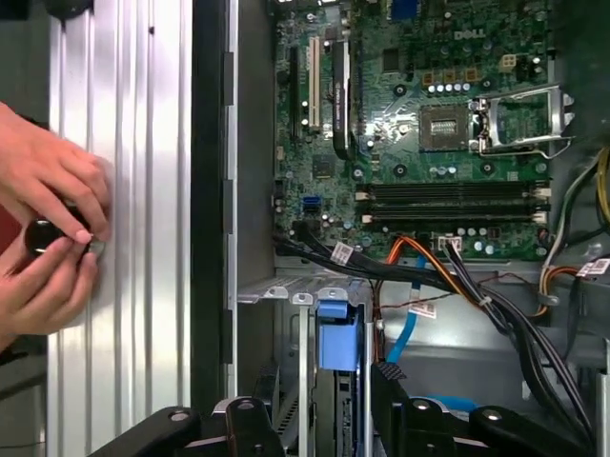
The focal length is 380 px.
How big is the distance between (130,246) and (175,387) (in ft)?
0.55

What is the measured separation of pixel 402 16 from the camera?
0.35 m

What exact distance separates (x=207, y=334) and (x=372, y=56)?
0.952 feet

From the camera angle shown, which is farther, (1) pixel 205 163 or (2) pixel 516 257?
(2) pixel 516 257

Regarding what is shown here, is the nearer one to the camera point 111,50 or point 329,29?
point 329,29

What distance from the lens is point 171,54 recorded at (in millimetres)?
424

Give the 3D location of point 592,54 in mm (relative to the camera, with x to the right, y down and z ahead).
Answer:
(210, -129, 271)

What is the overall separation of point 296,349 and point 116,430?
0.792 ft

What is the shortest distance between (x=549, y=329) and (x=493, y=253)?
0.247ft

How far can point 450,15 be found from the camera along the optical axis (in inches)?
13.05

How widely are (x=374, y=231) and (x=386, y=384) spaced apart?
0.743 feet

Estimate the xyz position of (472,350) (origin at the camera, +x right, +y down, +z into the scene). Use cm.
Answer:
(15.8, 11.0, 35.0)

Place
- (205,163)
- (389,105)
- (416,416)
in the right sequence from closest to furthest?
1. (416,416)
2. (205,163)
3. (389,105)

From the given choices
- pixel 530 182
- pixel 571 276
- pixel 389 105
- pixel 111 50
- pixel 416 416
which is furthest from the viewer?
pixel 111 50

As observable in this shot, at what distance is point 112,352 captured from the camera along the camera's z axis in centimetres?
43.4

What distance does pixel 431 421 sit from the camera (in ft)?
0.35

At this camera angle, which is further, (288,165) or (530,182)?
(288,165)

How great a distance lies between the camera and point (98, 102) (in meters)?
0.44

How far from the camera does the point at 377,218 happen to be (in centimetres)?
33.6

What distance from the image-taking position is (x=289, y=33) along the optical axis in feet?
1.22

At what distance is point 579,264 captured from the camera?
31.8cm

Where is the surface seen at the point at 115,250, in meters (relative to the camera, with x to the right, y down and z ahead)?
(-0.216, 0.021, 0.435)

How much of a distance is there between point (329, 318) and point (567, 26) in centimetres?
31.0
